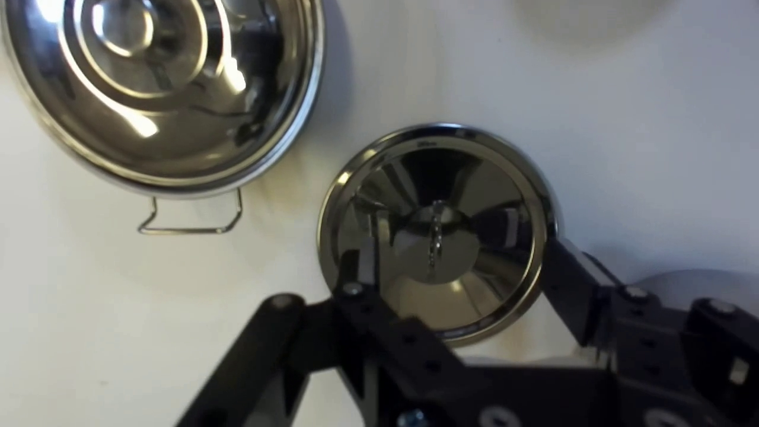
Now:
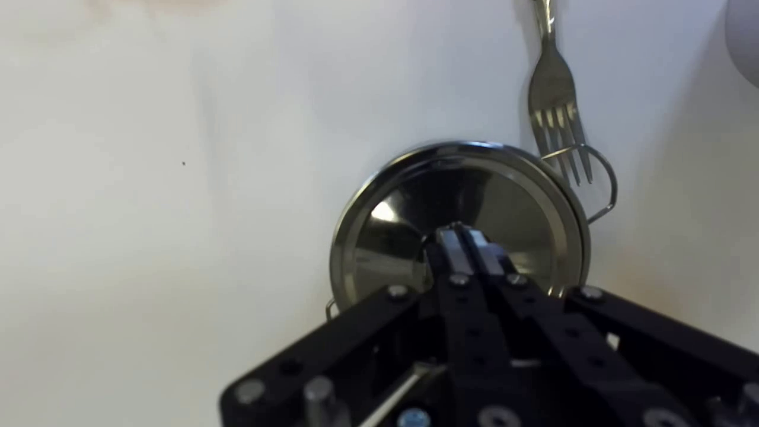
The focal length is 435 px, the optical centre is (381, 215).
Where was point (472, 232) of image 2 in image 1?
moved
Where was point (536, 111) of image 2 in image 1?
out of view
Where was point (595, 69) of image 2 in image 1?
out of view
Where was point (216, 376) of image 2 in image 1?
out of view
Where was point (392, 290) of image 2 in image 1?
on the gripper
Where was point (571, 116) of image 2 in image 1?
out of view
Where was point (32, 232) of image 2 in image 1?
out of view
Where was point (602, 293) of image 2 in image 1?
on the gripper
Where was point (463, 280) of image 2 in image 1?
on the gripper
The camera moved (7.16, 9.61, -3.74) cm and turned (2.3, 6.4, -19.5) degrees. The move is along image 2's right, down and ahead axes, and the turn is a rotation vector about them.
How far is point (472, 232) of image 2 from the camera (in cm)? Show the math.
Match in image 1: it moved, so can't triangulate
Estimated depth ~ 16.8 cm
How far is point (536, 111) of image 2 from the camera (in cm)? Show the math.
Match in image 1: out of view, so can't triangulate
Estimated depth ~ 21.8 cm
